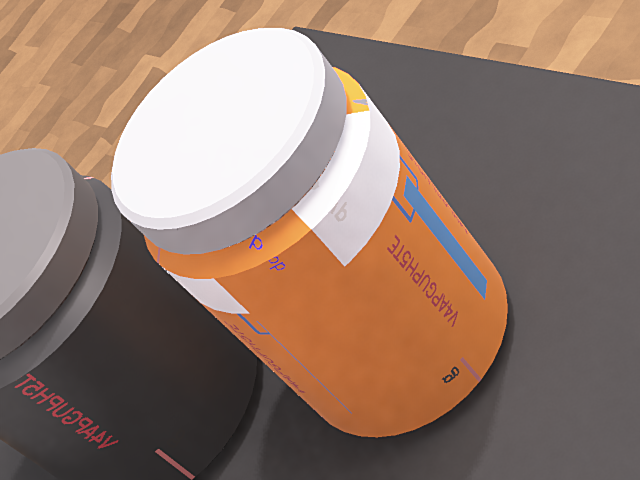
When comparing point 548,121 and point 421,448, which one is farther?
point 548,121

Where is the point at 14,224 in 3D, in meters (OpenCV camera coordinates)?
(-0.089, -0.004, 0.358)

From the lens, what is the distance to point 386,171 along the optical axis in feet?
1.037

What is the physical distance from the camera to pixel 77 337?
0.349m

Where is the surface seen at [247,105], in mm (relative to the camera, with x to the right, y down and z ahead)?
(-18, -34, 310)

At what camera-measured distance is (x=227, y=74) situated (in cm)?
32.3

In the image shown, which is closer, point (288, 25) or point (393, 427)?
point (393, 427)

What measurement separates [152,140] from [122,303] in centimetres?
5.8

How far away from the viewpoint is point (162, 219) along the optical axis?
11.87 inches

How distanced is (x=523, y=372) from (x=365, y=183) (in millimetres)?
88

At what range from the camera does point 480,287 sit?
354 millimetres

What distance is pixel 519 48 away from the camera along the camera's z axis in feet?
6.166

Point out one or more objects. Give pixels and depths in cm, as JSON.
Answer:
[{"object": "jar", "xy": [311, 232], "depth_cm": 30.2}]

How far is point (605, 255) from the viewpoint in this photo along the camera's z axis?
0.369 metres

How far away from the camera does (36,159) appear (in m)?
0.373

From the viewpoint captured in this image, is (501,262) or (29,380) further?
(501,262)

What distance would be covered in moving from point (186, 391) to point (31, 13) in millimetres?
2582

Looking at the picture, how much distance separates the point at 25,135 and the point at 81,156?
0.725 ft
